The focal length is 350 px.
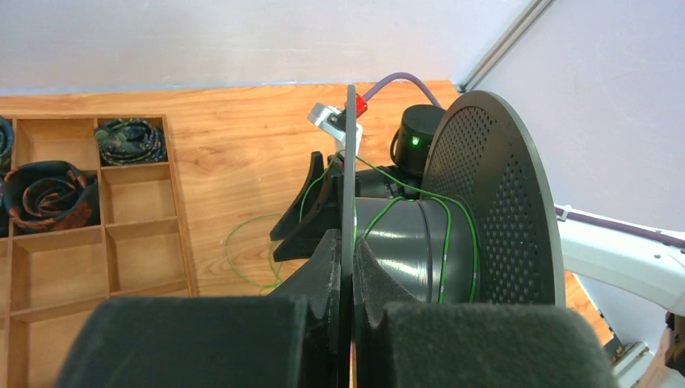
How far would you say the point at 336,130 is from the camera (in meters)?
0.369

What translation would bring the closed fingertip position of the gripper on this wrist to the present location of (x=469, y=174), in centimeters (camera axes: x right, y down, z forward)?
(5.9, -3.0, 1.7)

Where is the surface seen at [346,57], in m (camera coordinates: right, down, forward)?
(-0.004, -0.286, 0.713)

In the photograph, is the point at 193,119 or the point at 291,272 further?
the point at 193,119

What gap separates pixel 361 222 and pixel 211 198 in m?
0.431

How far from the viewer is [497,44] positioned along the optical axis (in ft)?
2.853

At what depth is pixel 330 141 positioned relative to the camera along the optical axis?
2.232 ft

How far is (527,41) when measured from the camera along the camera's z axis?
0.826m

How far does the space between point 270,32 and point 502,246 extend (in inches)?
22.67

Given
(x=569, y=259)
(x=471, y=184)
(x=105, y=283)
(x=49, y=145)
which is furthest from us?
(x=49, y=145)

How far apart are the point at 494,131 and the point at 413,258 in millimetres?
65

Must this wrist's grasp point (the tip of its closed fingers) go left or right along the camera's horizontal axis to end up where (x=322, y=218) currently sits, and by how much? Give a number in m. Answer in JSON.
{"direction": "left", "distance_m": 0.027}

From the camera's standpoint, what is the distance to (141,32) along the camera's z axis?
19.65 inches

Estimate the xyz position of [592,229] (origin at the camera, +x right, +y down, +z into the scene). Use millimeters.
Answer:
(233, 31, 329)

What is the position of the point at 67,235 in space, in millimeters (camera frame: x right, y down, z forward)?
(-330, 45, 405)

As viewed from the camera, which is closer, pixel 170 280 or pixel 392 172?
pixel 392 172

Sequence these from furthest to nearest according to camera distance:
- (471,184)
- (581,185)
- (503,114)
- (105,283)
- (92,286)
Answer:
(581,185), (92,286), (105,283), (471,184), (503,114)

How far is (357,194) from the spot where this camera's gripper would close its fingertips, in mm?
236

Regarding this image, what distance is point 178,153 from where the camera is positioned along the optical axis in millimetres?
549

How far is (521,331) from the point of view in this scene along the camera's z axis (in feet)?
0.107

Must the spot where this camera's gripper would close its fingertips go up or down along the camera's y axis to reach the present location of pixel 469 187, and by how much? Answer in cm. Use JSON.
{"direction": "up", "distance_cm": 2.3}

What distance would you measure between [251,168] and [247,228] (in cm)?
11.0

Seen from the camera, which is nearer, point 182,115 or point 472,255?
point 472,255

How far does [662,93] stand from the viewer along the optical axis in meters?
0.636

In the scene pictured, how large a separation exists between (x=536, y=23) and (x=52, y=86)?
954mm

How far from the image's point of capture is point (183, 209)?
1.677 ft

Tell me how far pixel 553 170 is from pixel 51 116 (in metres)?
0.966
